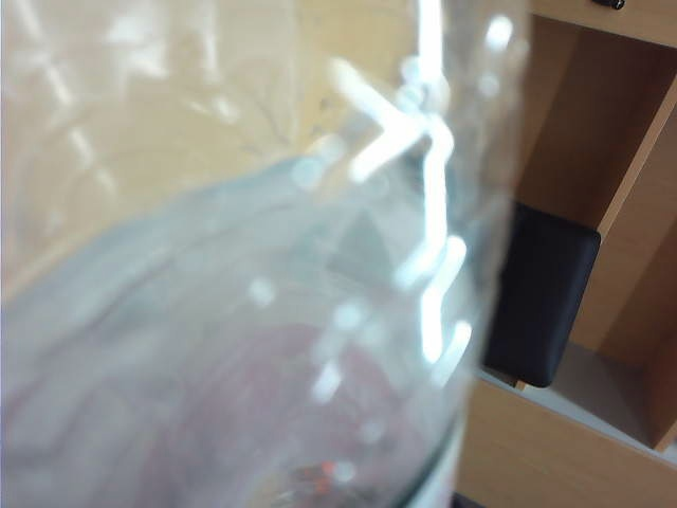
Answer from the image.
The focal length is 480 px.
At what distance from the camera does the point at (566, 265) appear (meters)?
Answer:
Looks like 1.144m.
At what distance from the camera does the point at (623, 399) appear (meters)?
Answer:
Looks like 1.564m.
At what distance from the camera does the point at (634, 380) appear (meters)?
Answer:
Looks like 1.650m.
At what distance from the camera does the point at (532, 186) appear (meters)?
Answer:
Looks like 1.561m.
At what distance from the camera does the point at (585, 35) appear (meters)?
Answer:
Looks like 1.361m.
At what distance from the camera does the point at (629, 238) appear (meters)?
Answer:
Looks like 1.530m.
